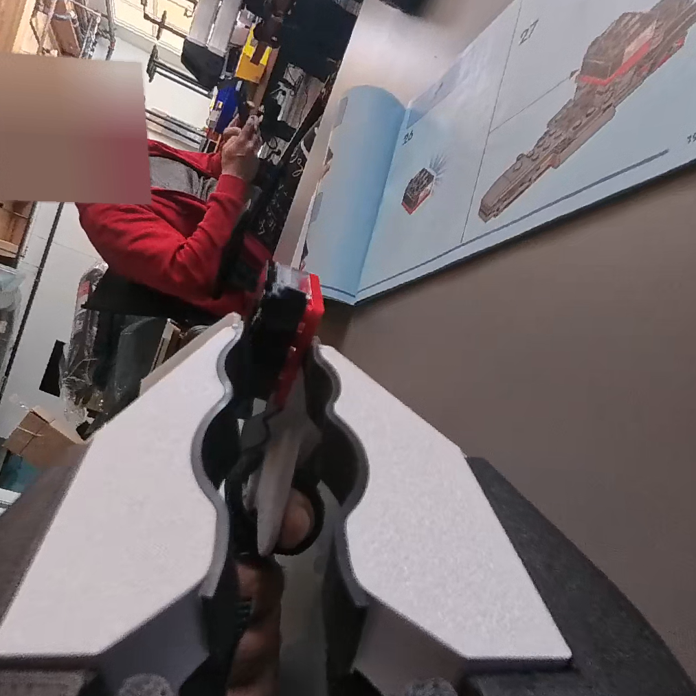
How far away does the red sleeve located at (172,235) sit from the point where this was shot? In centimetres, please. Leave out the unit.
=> 130.3
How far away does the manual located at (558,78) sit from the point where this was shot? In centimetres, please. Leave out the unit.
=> 21.5
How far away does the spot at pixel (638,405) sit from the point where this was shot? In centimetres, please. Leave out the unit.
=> 13.8
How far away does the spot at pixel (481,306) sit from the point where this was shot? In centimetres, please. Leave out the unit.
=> 21.0
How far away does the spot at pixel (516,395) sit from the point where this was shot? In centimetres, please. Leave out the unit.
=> 17.6
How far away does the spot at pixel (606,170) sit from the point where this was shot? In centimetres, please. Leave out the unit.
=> 17.5
